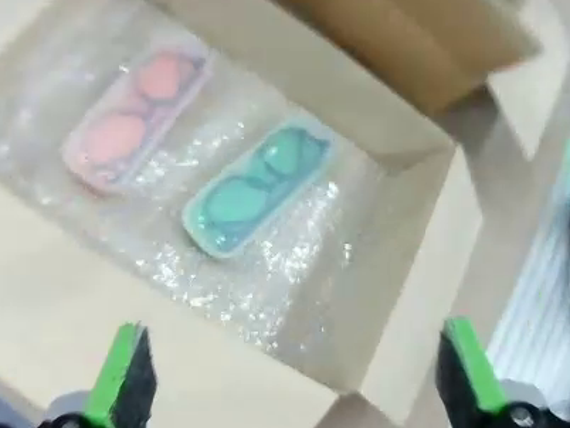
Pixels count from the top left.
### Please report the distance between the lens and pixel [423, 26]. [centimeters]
roughly 47.2 cm

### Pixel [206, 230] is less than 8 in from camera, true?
no

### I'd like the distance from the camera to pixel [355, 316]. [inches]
roughly 16.7 in

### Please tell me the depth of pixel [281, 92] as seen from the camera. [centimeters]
roughly 51.6 cm

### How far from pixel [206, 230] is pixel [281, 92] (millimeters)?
roughly 171 mm

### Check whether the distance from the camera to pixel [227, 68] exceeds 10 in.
yes

